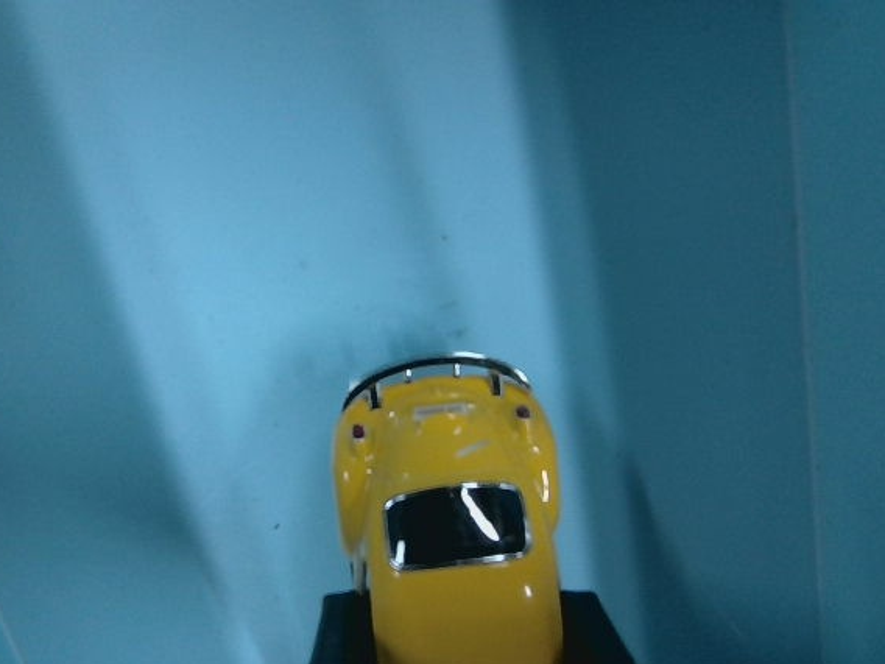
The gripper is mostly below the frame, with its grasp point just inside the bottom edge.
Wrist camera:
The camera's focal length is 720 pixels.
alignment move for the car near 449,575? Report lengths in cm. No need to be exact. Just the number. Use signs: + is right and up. [0, 2]
